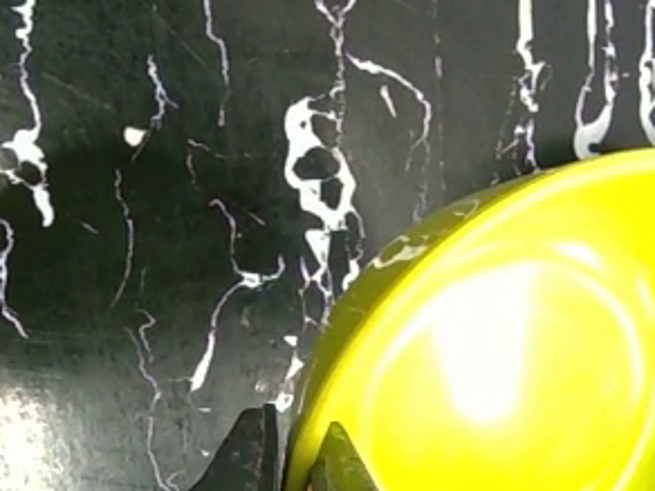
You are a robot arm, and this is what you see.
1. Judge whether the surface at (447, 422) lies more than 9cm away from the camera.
Yes
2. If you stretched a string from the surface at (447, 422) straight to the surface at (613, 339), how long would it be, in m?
Approx. 0.039m
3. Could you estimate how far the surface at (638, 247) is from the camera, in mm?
Approx. 168mm
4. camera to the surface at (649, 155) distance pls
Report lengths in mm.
Approx. 124mm
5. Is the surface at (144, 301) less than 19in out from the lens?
Yes
